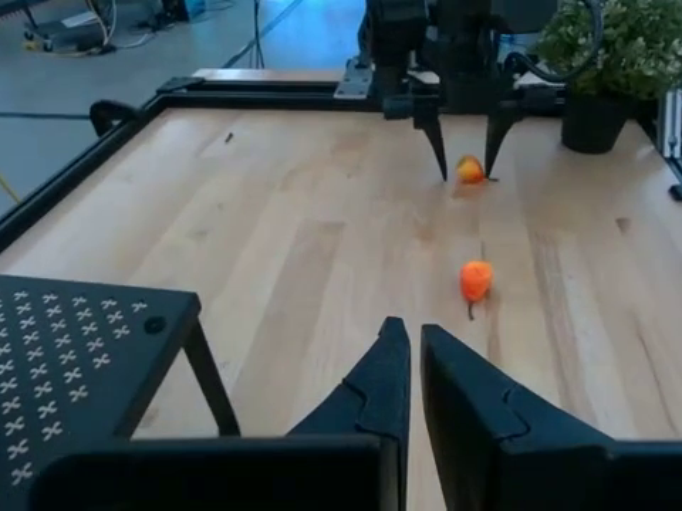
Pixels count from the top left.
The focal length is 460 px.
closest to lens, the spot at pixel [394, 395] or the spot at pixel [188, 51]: The spot at pixel [394, 395].
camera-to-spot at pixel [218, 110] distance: 74 cm.
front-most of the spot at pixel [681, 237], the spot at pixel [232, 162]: The spot at pixel [681, 237].
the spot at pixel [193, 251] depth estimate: 47 cm.
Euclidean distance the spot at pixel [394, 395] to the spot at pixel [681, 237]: 49 cm.
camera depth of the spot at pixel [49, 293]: 23 cm.
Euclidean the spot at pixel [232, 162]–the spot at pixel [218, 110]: 18 cm.
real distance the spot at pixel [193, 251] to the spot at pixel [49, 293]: 24 cm.
